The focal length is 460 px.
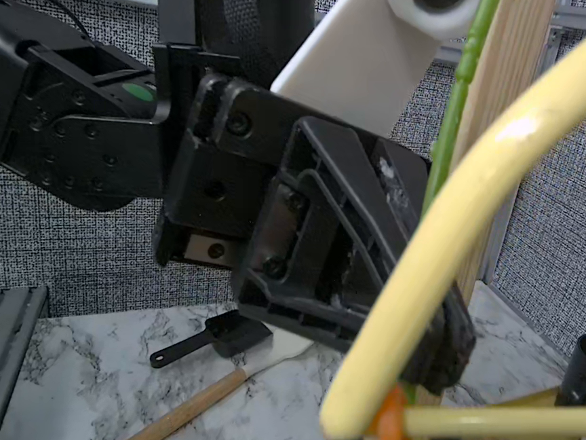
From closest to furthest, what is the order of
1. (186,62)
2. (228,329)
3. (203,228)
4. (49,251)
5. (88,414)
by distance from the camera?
(203,228), (186,62), (88,414), (228,329), (49,251)

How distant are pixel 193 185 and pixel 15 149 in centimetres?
13.5

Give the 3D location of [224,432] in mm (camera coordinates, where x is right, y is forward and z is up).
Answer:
(-66, 522, -210)

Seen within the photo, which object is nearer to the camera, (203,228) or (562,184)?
(203,228)

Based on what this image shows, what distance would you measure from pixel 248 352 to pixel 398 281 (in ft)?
1.934

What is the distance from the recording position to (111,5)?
0.601 meters

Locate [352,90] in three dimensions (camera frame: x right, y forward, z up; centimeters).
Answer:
(2.3, 16.8, 4.5)

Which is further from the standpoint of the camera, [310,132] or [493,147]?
[310,132]

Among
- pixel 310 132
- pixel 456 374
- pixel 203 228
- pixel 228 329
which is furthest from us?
pixel 228 329

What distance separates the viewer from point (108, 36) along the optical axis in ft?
2.020

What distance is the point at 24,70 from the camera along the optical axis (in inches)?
9.23

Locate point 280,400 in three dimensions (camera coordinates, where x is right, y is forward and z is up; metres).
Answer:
(-0.008, 0.565, -0.198)

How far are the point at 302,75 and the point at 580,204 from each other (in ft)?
2.309

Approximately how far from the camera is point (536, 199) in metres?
0.775

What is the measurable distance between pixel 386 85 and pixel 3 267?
689 mm

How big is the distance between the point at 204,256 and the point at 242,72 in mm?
84

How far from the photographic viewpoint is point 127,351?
628mm

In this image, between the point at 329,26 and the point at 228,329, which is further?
the point at 228,329

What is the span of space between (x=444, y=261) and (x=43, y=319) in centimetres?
70.4

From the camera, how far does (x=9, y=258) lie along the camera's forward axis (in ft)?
2.323

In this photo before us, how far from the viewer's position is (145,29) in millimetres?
618

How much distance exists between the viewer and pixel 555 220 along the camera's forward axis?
73.0 cm

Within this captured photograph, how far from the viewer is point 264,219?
154 millimetres
